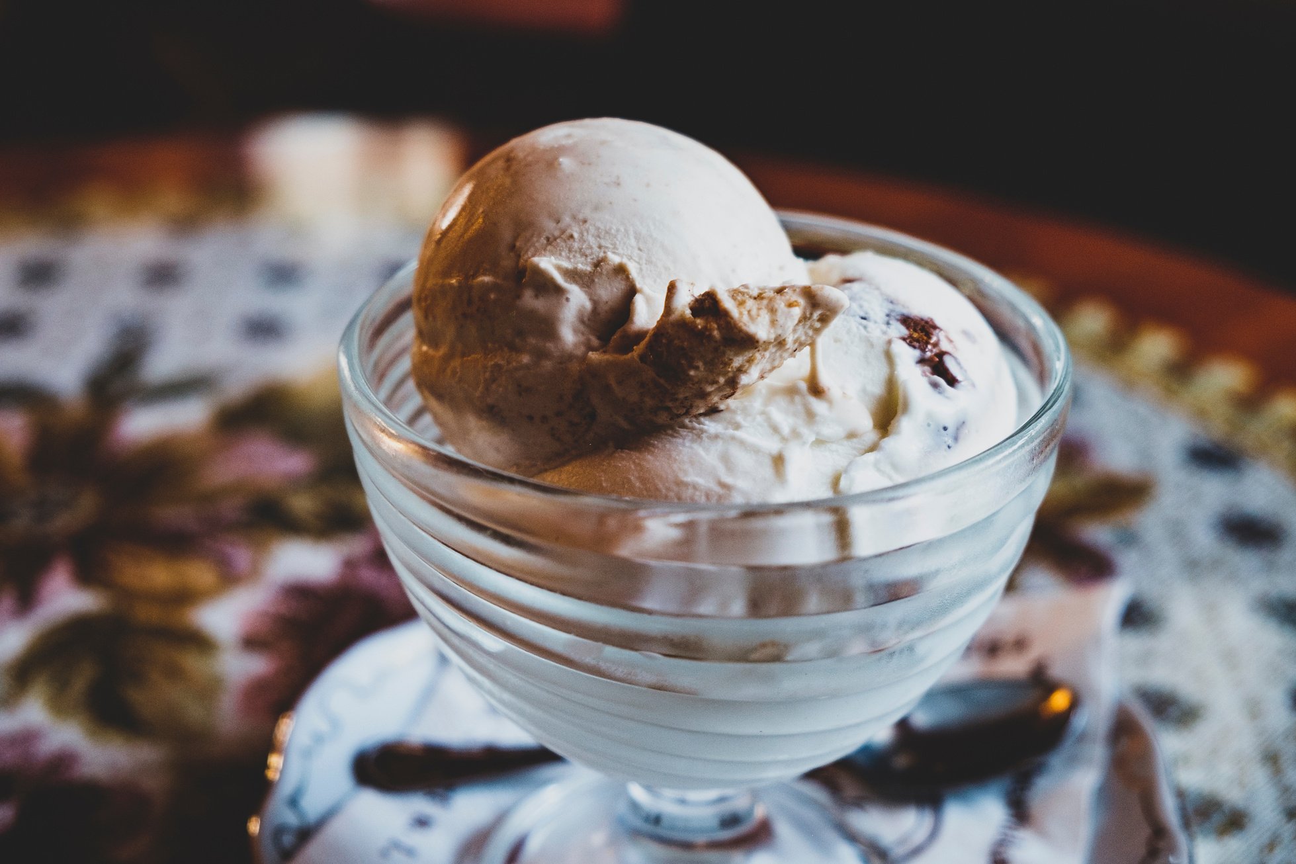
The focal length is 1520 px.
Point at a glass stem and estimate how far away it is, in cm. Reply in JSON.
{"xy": [692, 814], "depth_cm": 24.3}
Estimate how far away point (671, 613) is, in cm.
18.6
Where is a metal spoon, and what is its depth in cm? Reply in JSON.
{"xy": [882, 762], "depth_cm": 25.3}
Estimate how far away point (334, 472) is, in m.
0.323
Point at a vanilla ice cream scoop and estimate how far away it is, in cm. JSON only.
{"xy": [835, 404], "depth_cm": 20.6}
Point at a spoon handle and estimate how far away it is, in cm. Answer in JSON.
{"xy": [438, 765], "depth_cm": 25.2}
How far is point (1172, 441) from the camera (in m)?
0.329
